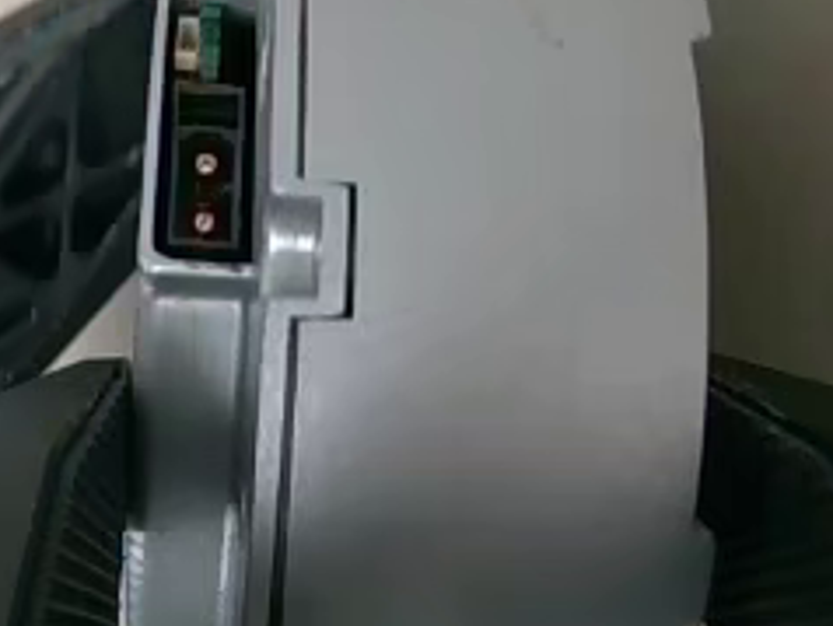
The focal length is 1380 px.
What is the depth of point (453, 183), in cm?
8.2
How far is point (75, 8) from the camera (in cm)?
13.2
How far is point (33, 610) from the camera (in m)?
0.068
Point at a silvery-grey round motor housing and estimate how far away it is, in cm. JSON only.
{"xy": [421, 375], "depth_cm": 7.9}
